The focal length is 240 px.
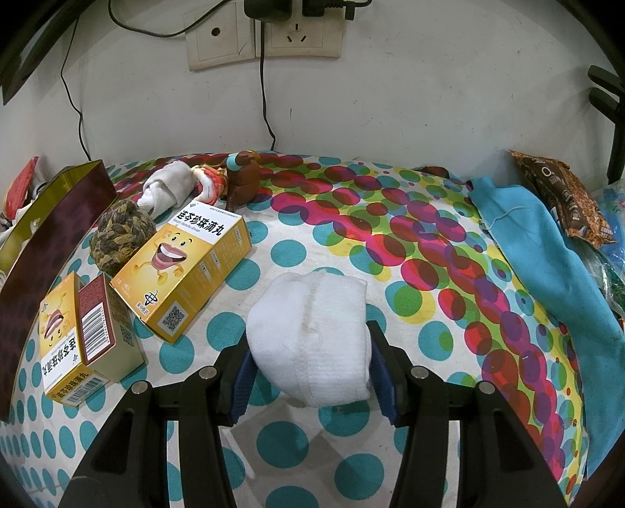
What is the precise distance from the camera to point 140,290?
0.107 meters

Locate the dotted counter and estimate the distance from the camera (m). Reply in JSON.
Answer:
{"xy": [390, 249], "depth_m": 0.164}

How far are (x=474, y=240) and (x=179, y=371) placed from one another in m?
0.236

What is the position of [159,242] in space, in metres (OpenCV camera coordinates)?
(-0.094, -0.015, 0.128)

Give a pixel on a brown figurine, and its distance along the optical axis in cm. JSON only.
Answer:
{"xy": [242, 176], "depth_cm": 16.1}

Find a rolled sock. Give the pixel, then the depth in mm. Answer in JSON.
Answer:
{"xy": [167, 187], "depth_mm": 171}

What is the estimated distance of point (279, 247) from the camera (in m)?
0.165

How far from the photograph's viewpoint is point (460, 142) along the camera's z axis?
203 mm

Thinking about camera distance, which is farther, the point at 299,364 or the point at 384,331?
the point at 384,331

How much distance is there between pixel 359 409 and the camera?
0.329 ft

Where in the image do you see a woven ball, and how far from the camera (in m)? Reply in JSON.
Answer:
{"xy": [121, 234], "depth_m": 0.119}

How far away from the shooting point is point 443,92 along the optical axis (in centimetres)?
16.7

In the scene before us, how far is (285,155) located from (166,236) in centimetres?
17.2

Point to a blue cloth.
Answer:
[547, 249]

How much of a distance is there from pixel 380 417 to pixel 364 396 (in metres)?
0.029

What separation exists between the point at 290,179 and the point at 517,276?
0.225 metres

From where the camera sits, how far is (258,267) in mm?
154

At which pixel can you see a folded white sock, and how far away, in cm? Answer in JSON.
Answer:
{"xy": [312, 331], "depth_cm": 8.6}

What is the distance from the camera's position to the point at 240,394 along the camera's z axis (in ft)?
0.242

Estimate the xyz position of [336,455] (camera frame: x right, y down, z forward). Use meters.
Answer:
(0.011, 0.087, 0.086)

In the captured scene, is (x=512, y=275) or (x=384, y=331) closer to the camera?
(x=384, y=331)

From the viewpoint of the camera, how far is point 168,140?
25.9cm

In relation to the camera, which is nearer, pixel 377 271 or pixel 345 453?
pixel 345 453
